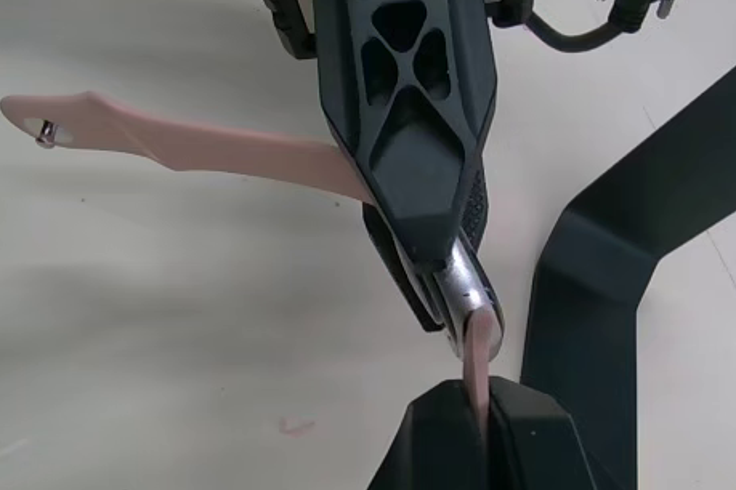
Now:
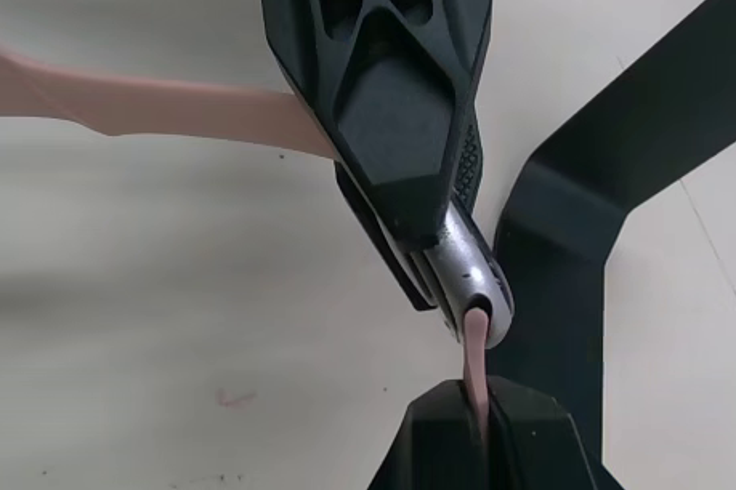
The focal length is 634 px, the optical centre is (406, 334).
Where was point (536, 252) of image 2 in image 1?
[571, 295]
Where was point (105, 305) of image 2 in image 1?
[181, 332]
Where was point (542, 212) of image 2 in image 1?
[577, 258]
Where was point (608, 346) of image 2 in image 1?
[640, 386]
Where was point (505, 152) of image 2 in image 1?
[542, 203]
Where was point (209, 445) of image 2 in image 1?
[270, 465]
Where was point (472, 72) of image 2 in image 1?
moved
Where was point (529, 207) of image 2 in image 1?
[565, 253]
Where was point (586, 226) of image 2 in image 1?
[618, 272]
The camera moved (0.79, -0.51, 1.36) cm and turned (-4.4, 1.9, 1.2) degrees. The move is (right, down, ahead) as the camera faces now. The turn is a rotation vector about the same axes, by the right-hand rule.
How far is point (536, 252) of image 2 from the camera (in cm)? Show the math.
In image 1: (571, 295)
Lens distortion: small
Without the rotation = (571, 295) rotated by (4.4, -1.9, -1.2) degrees = (549, 243)
Parallax in x = 549 - 536 = 13 px
Pixels from centre = 549 - 406 = 143 px
Depth = (focal length × move right - pixels from centre × move ahead) / parallax = (634 × 0.79 - 143 × 1.36) / 13 = (500.86 - 194.48) / 13 = 306.38 / 13 = 23.6 cm
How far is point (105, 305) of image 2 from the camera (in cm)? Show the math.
In image 1: (181, 332)
Lens distortion: small
Without the rotation = (181, 332) rotated by (4.4, -1.9, -1.2) degrees = (156, 288)
Parallax in x = 156 - 105 = 51 px
Pixels from centre = 156 - 406 = -250 px
Depth = (focal length × move right - pixels from centre × move ahead) / parallax = (634 × 0.79 - (-250) × 1.36) / 51 = (500.86 - (-340)) / 51 = 840.86 / 51 = 16.5 cm
